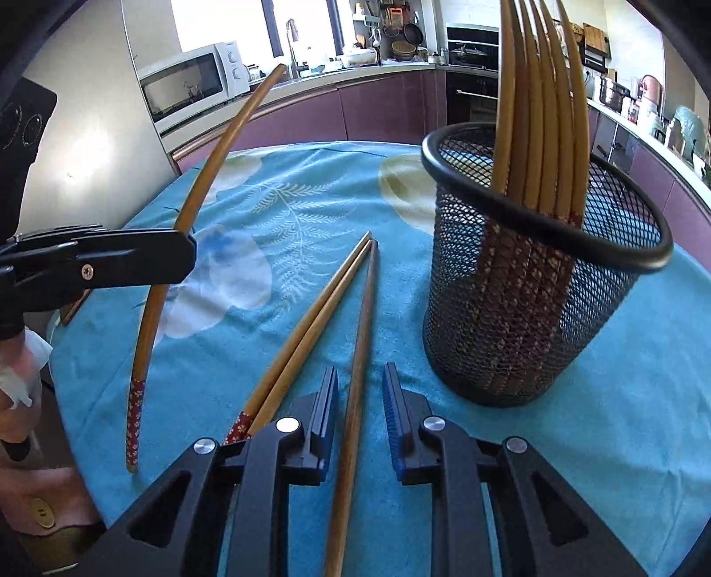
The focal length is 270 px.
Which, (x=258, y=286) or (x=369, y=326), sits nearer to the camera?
(x=369, y=326)

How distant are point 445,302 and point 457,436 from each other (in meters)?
0.049

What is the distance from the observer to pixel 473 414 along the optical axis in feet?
0.361

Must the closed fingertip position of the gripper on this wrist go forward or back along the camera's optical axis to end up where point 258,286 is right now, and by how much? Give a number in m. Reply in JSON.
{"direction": "forward", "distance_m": 0.050}

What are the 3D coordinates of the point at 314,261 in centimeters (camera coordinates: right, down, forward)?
(-3.0, -3.2, 18.6)

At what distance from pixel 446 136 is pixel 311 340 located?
115 mm

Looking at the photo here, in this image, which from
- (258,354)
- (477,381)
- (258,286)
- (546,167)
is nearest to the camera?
(546,167)

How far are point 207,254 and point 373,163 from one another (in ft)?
0.602

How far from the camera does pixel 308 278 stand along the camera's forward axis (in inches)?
6.97

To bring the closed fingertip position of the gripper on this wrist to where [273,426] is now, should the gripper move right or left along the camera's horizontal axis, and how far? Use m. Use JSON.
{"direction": "left", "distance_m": 0.028}

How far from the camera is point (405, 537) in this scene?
8.1 centimetres

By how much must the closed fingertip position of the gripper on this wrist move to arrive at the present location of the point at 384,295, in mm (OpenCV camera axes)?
(14, -43, 31)

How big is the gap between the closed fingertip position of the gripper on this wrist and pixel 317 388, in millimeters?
21

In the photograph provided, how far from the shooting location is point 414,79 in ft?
4.400

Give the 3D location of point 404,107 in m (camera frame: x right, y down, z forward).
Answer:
(0.296, -1.265, 1.369)

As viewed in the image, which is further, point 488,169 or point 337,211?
point 337,211

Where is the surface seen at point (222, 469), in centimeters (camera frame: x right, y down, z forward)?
(-4.0, 4.8, 6.3)

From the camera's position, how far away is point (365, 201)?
0.728ft

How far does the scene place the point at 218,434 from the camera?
0.386 ft

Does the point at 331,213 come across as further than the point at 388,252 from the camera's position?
Yes

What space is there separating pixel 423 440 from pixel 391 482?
4.0 cm

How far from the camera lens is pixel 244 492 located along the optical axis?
5.1 cm

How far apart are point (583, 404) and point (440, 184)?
0.426ft

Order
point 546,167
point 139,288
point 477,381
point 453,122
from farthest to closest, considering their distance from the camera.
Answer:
point 453,122
point 139,288
point 477,381
point 546,167

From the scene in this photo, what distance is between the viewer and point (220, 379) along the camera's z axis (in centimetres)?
13.8

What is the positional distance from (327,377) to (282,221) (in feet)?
0.523

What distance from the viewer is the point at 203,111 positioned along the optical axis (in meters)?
0.612
